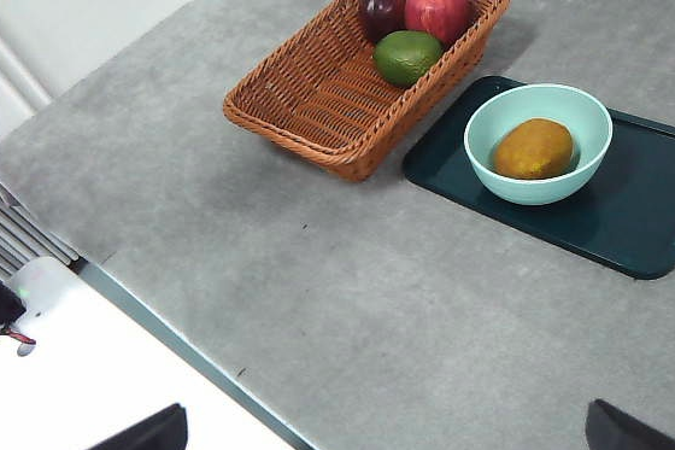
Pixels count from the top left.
### So is the mint-teal bowl at (487, 116) left of the fingers, or right of them?
Right.

### Along the approach direction, how far must the gripper still advance to reach the orange-brown fruit at (534, 148)?
About 14.3 in.

### Left of the end effector or right of it, where's the orange-brown fruit at (534, 148)?
Right.

### Looking at the wrist camera feed, what's the up/down separation between the orange-brown fruit at (534, 148) and the gripper's pointing line?
Up 0.6 in.

